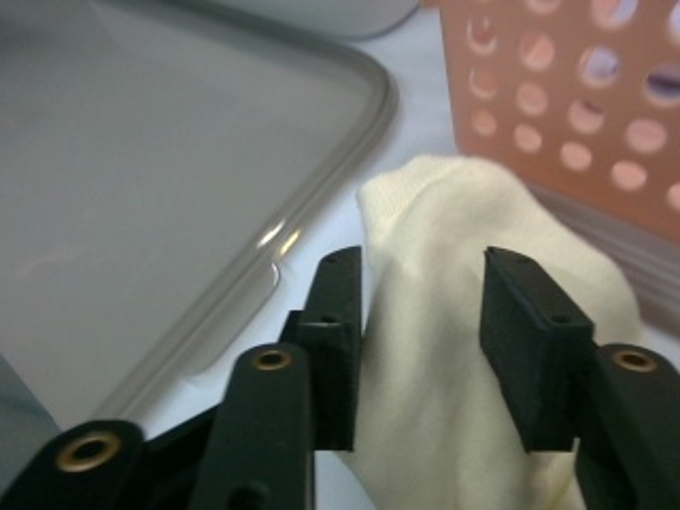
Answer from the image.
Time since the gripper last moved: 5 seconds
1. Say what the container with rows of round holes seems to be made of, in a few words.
Orange-pink plastic
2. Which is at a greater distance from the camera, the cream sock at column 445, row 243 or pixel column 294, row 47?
pixel column 294, row 47
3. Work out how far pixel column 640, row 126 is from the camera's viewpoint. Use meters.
0.103
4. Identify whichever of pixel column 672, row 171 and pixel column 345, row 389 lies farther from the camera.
pixel column 672, row 171
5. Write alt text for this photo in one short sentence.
A black gripper is positioned around a pale piece of fabric on a white surface.
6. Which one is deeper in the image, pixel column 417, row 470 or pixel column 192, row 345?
pixel column 192, row 345
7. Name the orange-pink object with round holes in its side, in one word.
Basket
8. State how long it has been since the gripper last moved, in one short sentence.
It has been 5 seconds since the gripper last moved.
